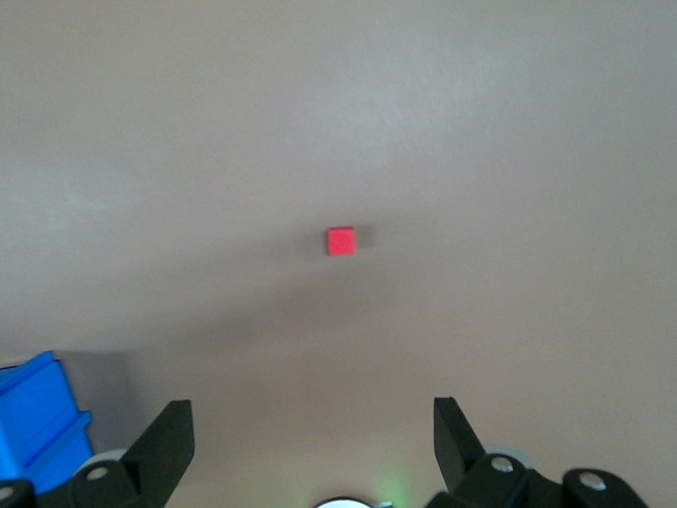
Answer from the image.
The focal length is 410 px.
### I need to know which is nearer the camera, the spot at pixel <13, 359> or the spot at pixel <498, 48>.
spot at pixel <498, 48>

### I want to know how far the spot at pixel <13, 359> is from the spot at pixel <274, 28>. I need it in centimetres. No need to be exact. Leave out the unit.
67

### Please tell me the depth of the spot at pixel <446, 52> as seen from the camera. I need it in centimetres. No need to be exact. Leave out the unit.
55

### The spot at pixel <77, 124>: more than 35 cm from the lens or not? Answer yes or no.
Yes

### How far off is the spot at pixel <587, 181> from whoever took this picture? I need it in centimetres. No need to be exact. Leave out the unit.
58

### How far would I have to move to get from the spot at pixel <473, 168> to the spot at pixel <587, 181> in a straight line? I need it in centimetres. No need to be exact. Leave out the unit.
17

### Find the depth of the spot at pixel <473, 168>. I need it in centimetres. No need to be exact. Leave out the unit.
58

